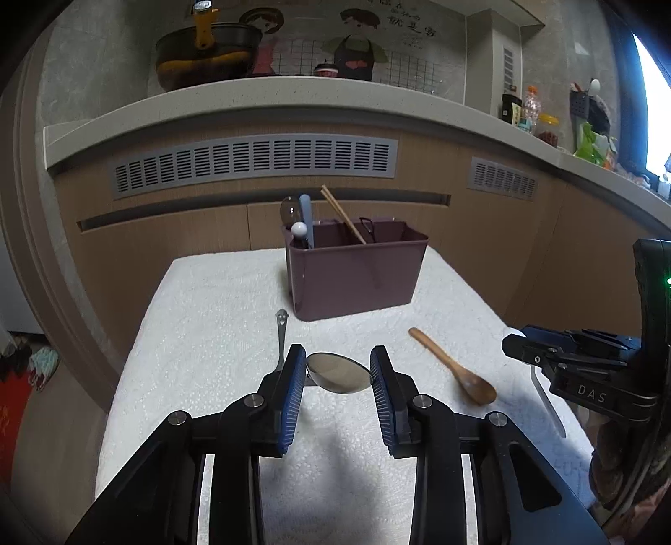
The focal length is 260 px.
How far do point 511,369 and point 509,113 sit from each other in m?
0.973

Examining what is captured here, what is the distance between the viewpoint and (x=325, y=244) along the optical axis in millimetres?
358

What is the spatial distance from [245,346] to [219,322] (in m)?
0.060

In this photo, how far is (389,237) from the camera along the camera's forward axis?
1.256 ft

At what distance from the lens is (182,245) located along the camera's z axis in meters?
0.458

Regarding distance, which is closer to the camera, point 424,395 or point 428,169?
point 424,395

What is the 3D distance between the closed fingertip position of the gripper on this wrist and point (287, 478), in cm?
13.6

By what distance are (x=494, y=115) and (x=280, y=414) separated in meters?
1.193

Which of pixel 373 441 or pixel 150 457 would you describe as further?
pixel 373 441

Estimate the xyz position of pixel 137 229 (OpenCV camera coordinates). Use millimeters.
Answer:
(-411, -112, 410)

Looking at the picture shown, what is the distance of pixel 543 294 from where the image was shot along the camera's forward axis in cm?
63.9

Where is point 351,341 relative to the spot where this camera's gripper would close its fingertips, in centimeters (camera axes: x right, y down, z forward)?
(1.8, 3.6, 17.5)

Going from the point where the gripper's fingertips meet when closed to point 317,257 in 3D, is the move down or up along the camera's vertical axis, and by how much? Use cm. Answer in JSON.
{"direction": "up", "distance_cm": 6.3}

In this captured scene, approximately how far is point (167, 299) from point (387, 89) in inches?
20.03

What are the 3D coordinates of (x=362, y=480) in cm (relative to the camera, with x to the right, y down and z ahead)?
(2.2, 16.4, 16.7)

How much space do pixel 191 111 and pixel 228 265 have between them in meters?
0.288

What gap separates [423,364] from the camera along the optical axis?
280mm

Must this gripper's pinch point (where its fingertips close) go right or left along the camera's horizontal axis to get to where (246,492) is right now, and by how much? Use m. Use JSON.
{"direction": "left", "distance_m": 0.020}

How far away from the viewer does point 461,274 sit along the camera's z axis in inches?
25.90

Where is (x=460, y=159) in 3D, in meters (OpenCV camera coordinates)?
(0.275, -0.273, 0.474)

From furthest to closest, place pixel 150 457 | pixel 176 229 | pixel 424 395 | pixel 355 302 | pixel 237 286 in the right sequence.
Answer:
1. pixel 176 229
2. pixel 237 286
3. pixel 355 302
4. pixel 424 395
5. pixel 150 457

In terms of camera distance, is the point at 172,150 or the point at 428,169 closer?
the point at 172,150

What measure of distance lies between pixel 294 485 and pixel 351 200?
1.553ft

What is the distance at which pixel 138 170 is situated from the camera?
350mm

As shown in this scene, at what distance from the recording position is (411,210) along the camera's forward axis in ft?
1.715

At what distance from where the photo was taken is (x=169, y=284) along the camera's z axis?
0.372m

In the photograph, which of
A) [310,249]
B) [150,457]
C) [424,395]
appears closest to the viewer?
[150,457]
